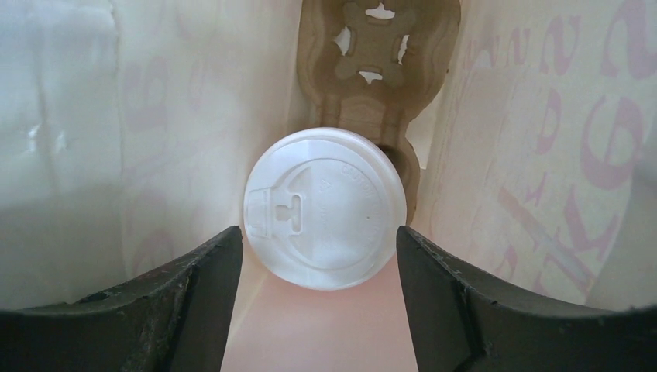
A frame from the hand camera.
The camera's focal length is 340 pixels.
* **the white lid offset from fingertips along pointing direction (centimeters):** 2
